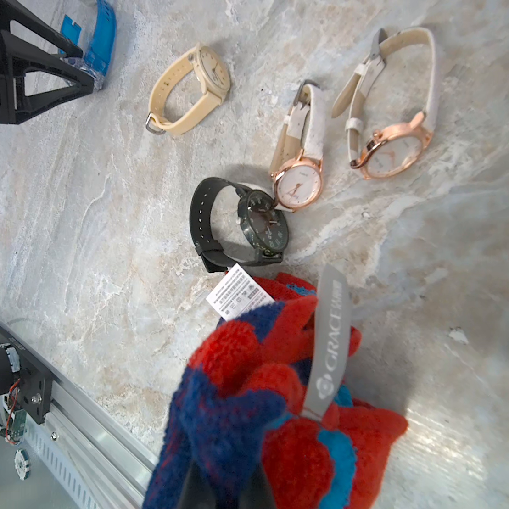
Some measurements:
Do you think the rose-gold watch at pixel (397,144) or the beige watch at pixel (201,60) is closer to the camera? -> The rose-gold watch
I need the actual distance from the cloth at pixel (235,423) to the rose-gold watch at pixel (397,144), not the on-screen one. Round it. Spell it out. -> Fifteen centimetres
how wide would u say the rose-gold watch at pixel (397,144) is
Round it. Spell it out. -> Five centimetres
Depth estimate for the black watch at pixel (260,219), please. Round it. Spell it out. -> Nineteen centimetres
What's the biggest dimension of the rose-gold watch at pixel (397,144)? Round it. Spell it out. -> Eight centimetres
